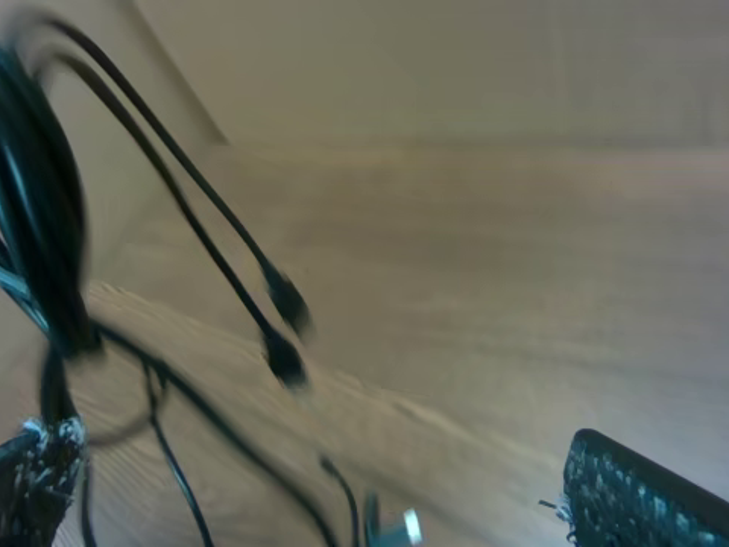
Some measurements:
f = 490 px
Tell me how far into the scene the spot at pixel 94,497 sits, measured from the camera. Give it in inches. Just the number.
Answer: 21.6
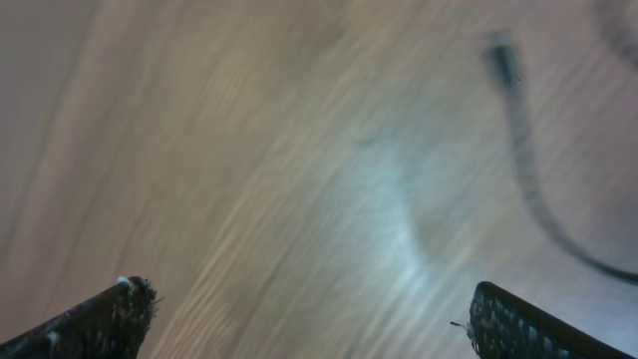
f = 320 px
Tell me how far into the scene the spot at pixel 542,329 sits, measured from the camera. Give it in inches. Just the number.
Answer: 2.7
